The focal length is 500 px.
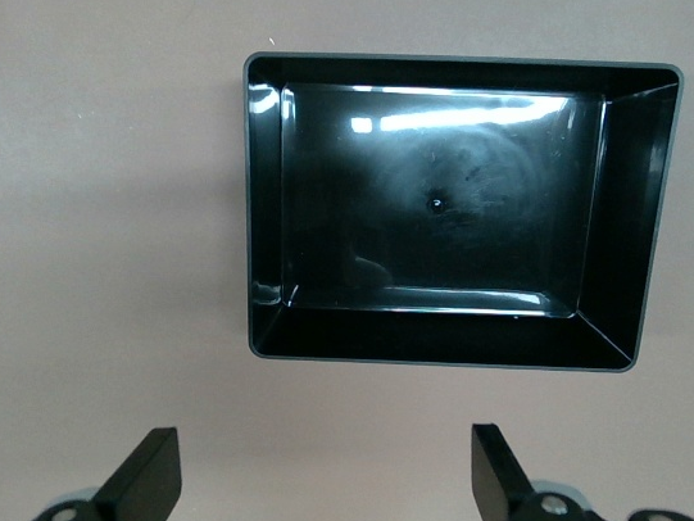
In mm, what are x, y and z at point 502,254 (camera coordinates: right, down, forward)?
(154, -6, 490)

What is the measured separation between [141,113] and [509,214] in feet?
1.211

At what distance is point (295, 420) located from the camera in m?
0.546

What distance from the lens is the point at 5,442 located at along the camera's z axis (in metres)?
0.573

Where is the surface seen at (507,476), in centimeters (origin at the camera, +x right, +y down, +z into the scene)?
(3.8, 5.1, 11.7)

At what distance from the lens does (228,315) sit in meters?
0.522

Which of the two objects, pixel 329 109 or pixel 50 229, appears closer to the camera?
pixel 329 109

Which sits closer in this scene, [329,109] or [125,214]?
[329,109]

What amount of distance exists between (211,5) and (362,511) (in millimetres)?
551

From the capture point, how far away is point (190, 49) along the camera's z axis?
1.511 ft

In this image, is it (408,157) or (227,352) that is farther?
(227,352)

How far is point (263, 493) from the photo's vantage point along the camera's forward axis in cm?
56.9

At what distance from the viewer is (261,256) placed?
0.443 metres

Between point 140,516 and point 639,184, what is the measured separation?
426 millimetres

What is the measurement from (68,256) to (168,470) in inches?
17.53

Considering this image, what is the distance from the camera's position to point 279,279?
0.499 metres

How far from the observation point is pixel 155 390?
21.52 inches

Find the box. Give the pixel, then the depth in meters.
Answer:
(625,199), 0.423 meters
